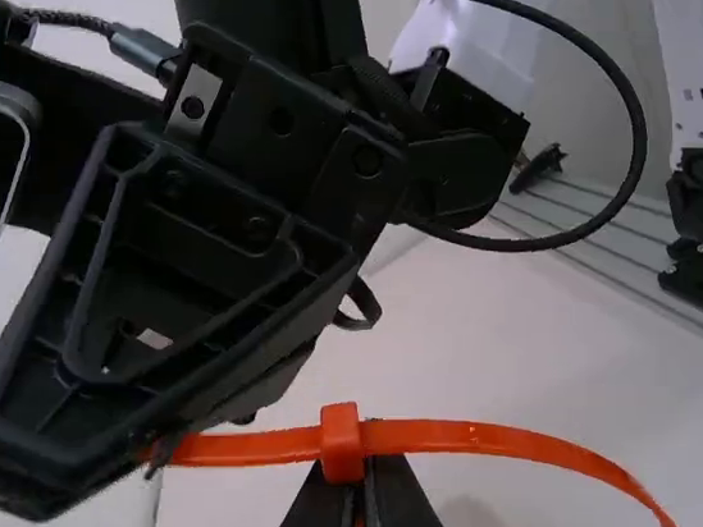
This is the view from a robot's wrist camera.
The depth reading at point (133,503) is 27.2 in.
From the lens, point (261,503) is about 24.0 in away.
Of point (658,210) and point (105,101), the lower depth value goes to point (105,101).
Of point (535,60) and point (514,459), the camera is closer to point (535,60).
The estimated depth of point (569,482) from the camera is 16.9 in.
